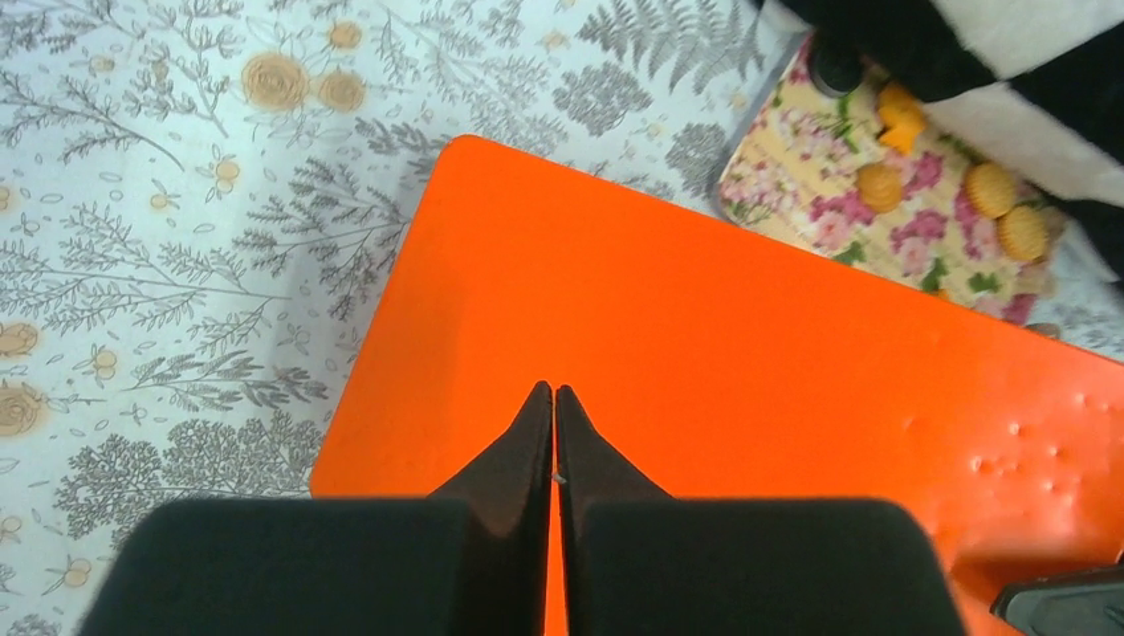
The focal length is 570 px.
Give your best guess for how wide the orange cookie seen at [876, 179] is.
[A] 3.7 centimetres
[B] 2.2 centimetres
A

